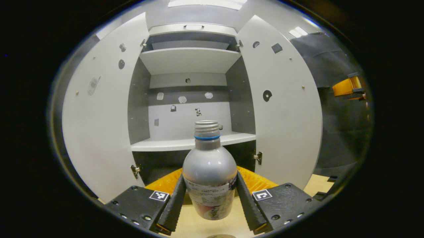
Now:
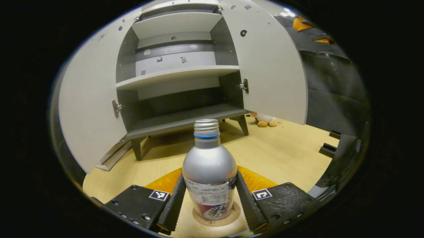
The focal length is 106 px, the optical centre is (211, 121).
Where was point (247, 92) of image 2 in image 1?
[259, 164]
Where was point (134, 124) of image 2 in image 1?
[148, 177]
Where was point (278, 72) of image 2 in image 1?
[293, 159]
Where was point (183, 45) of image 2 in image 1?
[198, 92]
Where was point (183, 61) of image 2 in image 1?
[198, 114]
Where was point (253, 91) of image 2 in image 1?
[266, 166]
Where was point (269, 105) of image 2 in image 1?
[277, 182]
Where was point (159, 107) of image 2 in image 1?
[172, 159]
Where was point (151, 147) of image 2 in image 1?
hidden
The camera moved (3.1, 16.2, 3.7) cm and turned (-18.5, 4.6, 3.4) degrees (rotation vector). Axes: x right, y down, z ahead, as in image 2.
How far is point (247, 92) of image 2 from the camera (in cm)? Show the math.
In image 1: (259, 164)
Lens distortion: too large to triangulate
Depth by eye ≈ 33.0 cm
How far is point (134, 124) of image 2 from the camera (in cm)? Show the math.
In image 1: (148, 177)
Lens distortion: too large to triangulate
Depth by eye ≈ 35.5 cm
